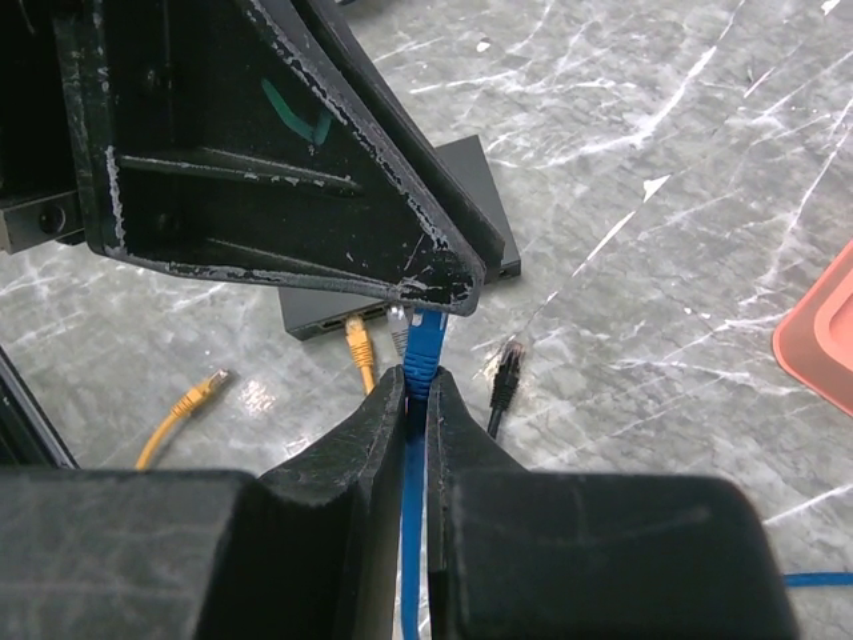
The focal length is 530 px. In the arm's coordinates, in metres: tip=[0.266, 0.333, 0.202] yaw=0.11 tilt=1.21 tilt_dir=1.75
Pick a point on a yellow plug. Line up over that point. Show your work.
Yellow plug: pixel (356, 332)
Where the gripper would land: (417, 382)
Error right in the picture ≈ -0.078 m
Error up in the picture ≈ 0.070 m
Picture right, in the arm's axes = (cos(yaw), sin(yaw)) = (cos(0.11), sin(0.11)) = (0.994, 0.110)
Picture up, in the arm's axes = (-sin(yaw), cos(yaw)) = (-0.110, 0.994)
Move = error right × picture right + error up × picture up = -0.078 × (0.994, 0.110) + 0.070 × (-0.110, 0.994) = (-0.085, 0.061) m
Target = tip + move = (0.266, 0.333) + (-0.085, 0.061) = (0.181, 0.394) m
Length of the move = √((-0.085)² + 0.061²) = 0.105 m
Lined up before moving (within 0.02 m)? 0.105 ≥ 0.02, so no
